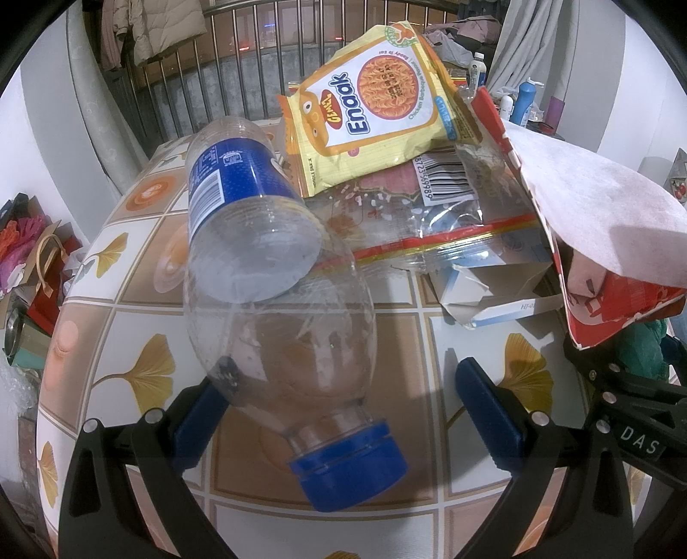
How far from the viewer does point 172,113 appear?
1.418 metres

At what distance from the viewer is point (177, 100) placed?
1.349 m

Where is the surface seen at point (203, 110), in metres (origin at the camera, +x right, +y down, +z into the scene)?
(-1.068, -1.363, 1.492)

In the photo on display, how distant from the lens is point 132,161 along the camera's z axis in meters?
0.820

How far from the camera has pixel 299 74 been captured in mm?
1457

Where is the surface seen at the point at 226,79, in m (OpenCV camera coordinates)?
(-0.842, -1.516, 1.345)

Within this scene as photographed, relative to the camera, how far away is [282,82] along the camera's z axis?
1.486 m

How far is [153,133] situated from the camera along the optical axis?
55.96 inches

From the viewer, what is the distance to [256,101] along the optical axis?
1566 millimetres

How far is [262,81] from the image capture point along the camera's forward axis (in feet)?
4.717

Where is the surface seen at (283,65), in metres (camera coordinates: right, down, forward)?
(-0.423, -1.591, 1.368)

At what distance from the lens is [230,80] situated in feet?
4.466
